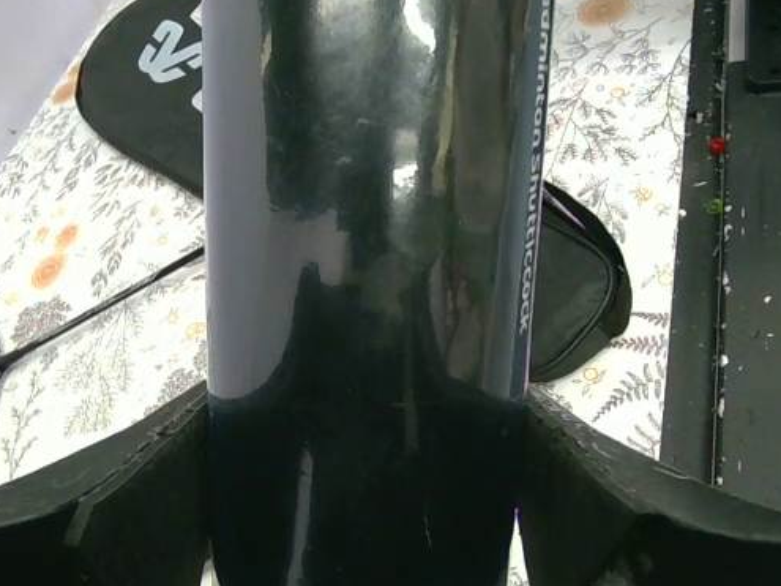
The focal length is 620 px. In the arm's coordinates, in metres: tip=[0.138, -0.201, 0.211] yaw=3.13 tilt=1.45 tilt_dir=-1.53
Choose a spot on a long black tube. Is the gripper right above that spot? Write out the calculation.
Long black tube: at (376, 75)
Where the gripper would land: (365, 398)
Error right in the picture ≈ 0.030 m
Error up in the picture ≈ 0.014 m
Picture right, in the arm's axes = (cos(yaw), sin(yaw)) = (cos(3.13), sin(3.13)) = (-1.000, 0.012)
Picture up, in the arm's axes = (-sin(yaw), cos(yaw)) = (-0.012, -1.000)
Move = error right × picture right + error up × picture up = 0.030 × (-1.000, 0.012) + 0.014 × (-0.012, -1.000) = (-0.030, -0.014) m
Goal = tip + move = (0.138, -0.201) + (-0.030, -0.014) = (0.108, -0.215) m
Length of the move = √((-0.030)² + (-0.014)²) = 0.033 m
Lined up (within 0.02 m)? 0.033 ≥ 0.02, so no
